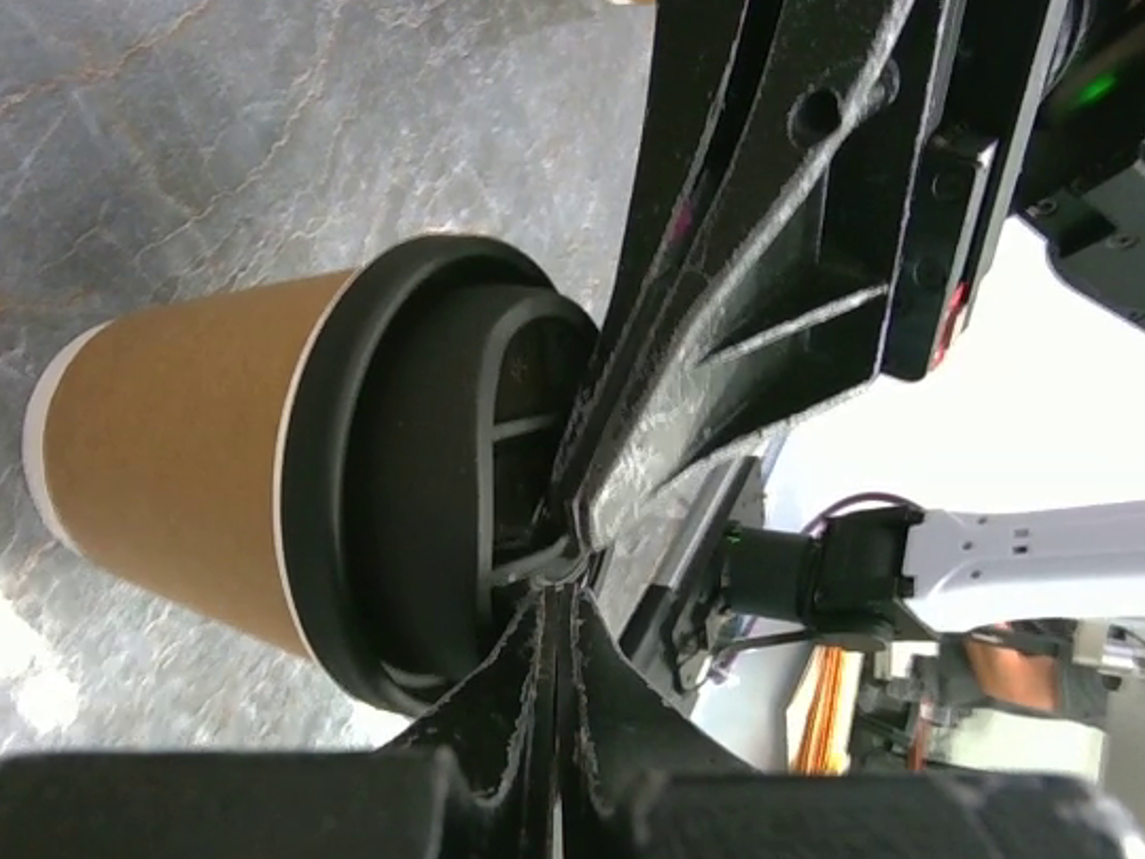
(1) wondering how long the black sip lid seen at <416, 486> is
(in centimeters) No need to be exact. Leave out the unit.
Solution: 8
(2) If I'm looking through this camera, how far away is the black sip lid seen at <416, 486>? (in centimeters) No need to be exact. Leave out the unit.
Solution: 12
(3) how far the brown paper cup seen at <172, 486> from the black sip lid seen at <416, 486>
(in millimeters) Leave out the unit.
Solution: 48
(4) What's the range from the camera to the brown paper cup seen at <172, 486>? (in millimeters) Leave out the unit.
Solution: 140
